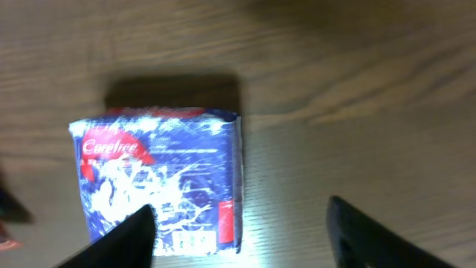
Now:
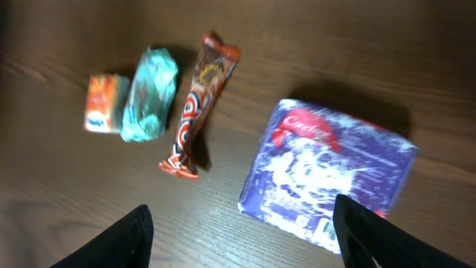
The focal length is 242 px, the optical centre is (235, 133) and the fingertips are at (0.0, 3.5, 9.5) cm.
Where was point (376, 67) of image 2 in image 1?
[143, 39]
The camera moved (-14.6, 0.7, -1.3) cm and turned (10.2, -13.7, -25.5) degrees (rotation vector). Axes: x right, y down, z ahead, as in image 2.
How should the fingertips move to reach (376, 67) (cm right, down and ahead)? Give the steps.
In image 1: (143, 39)
Lens distortion: small
Without the rotation = (143, 39) rotated by (-10.2, 13.7, 25.5) degrees = (241, 72)
Disparity in x = 241 - 376 = -135 px
Pixels from centre = 241 - 235 = 6 px
Depth = (focal length * move right - pixels from centre * move ahead) / disparity = (242 * (-14.6) - 6 * (-1.3)) / (-135) = (-3533.2 - (-7.8)) / (-135) = -3525.4 / (-135) = 26.1 cm
Right of the camera ≈ 15.4 cm
Down from the camera ≈ -7.1 cm
From the fingertips = (right, down, depth) - fingertips = (15.4, -7.1, 26.1) - (0.0, 3.5, 9.5) = (15.4, -10.6, 16.6) cm
Is that point where the fingertips would close? no
